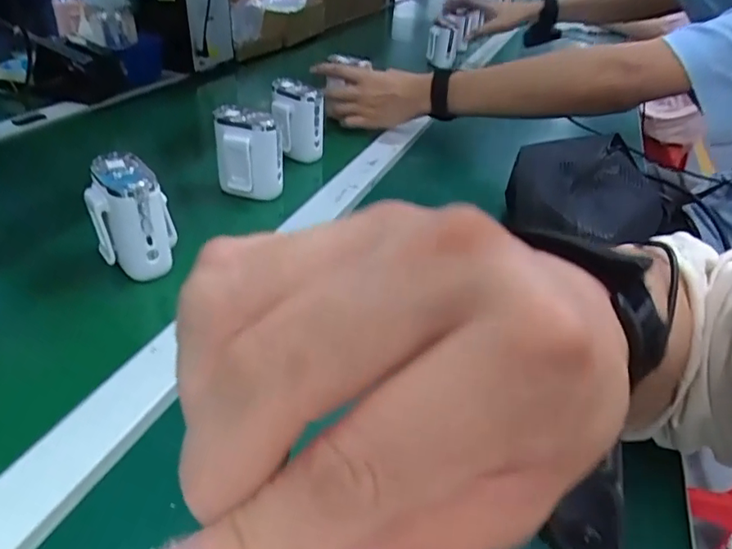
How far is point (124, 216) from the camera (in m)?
0.403
